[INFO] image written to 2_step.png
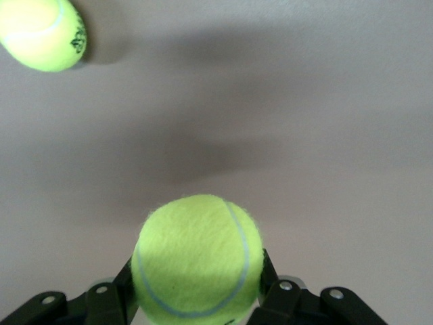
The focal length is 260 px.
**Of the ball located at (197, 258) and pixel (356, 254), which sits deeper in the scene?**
That's pixel (356, 254).

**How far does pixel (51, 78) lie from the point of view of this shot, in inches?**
It's about 11 inches away.

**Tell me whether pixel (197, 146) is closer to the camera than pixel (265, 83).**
No.

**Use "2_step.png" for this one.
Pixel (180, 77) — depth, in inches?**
Estimated at 11 inches.

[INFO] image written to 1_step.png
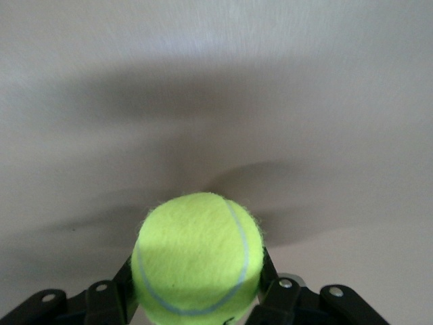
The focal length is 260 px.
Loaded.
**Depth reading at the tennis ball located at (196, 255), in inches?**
5 inches from the camera.

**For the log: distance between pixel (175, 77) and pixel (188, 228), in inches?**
Straight line: 3 inches.

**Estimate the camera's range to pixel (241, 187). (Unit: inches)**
7 inches or so.

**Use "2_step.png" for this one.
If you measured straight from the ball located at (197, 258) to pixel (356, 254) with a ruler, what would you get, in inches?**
Roughly 13 inches in a straight line.

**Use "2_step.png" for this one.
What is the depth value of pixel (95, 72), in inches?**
11 inches, roughly.

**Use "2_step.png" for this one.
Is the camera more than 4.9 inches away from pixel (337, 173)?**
Yes.

